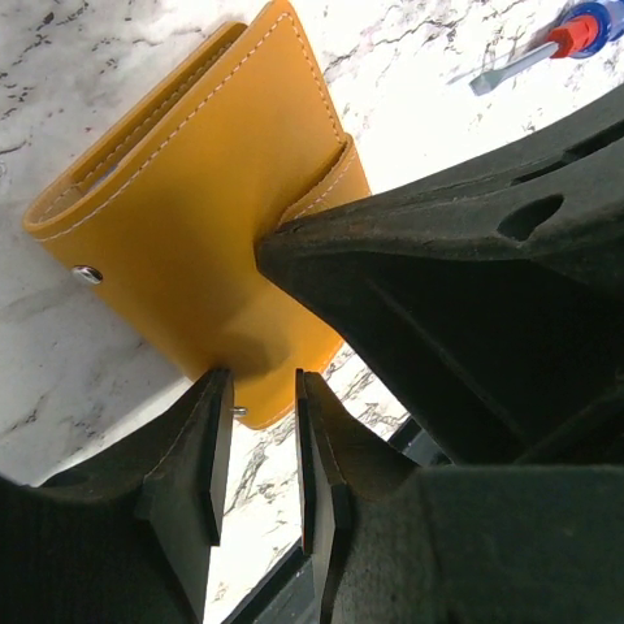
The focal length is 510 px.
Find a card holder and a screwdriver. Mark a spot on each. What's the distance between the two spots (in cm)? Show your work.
Card holder: pixel (237, 148), depth ≈ 11.8 cm
Screwdriver: pixel (596, 22), depth ≈ 23.2 cm
Offset in the image plane ≈ 18.2 cm
Depth offset = 23.2 - 11.8 = 11.4 cm
Total distance = sqrt(offset in the image plane^2 + depth offset^2) = sqrt(18.2^2 + 11.4^2) = 21.5 cm
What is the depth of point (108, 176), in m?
0.100
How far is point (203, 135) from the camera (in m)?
0.110
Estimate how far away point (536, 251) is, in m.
0.068
